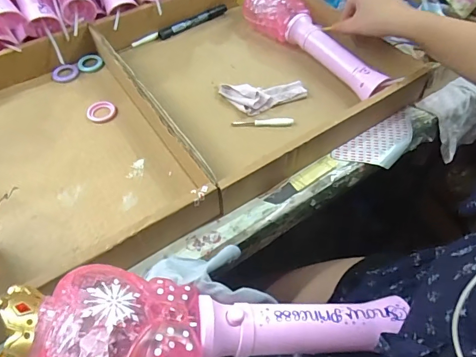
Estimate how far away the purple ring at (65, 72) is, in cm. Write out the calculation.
Edges: (51, 74), (79, 74)
True size ≈ 4.2 cm
Size in pixels = 79 − 51 = 28 px
Focal length ≈ 390 px
Depth = focal length × true size / size in pixels = 390 × 4.2 / 28 = 58.5 cm
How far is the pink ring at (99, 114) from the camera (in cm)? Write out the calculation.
Edges: (86, 112), (117, 112)
True size ≈ 4.4 cm
Size in pixels = 117 − 86 = 31 px
Depth = focal length × true size / size in pixels = 390 × 4.4 / 31 = 55.4 cm
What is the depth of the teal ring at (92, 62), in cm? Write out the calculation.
Edges: (76, 64), (104, 64)
True size ≈ 4.3 cm
Size in pixels = 104 − 76 = 28 px
Depth = focal length × true size / size in pixels = 390 × 4.3 / 28 = 59.9 cm
